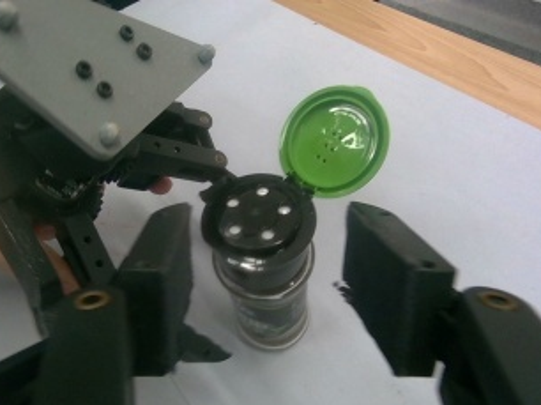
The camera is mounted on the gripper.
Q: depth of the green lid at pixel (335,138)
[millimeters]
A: 142 millimeters.
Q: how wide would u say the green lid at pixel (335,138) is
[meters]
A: 0.039 meters.
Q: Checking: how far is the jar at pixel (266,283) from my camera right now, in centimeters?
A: 14.1 centimeters.
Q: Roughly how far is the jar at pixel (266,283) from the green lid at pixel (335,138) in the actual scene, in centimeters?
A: 5.9 centimeters.
